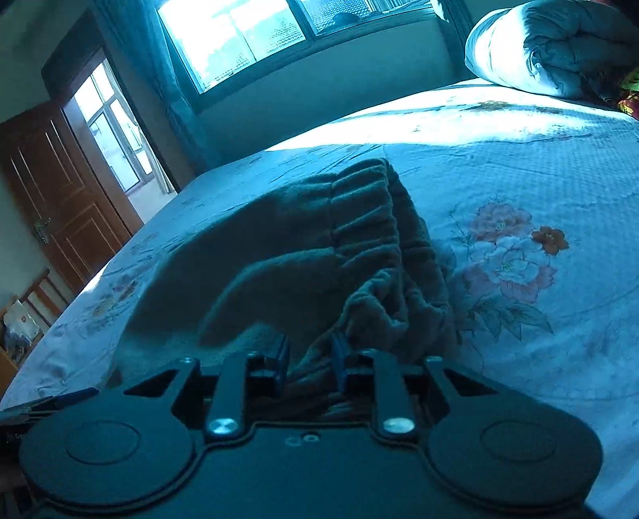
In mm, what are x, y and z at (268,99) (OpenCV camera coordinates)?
(-259, -995, 1488)

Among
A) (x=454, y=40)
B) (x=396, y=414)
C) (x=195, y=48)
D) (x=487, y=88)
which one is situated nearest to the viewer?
(x=396, y=414)

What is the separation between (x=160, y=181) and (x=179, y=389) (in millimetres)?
4030

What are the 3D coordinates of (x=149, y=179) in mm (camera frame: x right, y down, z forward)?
(-2272, -1285, 3514)

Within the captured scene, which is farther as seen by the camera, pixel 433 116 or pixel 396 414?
pixel 433 116

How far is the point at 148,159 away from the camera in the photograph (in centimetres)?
324.9

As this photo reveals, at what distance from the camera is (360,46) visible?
4.152 feet

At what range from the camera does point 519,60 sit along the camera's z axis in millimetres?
417

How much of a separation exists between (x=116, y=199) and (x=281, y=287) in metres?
2.635

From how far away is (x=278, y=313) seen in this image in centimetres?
17.4

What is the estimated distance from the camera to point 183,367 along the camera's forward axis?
8.2 centimetres

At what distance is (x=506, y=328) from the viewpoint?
0.460 ft

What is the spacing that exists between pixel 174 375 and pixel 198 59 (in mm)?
2208

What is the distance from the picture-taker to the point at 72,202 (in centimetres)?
168.8

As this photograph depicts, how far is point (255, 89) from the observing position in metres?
1.464

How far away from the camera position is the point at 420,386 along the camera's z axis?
83 millimetres

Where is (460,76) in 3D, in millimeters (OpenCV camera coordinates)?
(820, -1099, 1248)

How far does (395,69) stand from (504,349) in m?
1.679

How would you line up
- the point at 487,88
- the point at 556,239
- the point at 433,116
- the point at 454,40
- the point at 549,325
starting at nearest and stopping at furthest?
the point at 549,325
the point at 556,239
the point at 433,116
the point at 487,88
the point at 454,40

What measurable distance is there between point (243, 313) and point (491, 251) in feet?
0.587

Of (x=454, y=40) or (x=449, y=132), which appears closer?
(x=449, y=132)

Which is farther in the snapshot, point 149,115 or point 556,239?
point 149,115

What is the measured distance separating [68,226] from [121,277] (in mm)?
1770
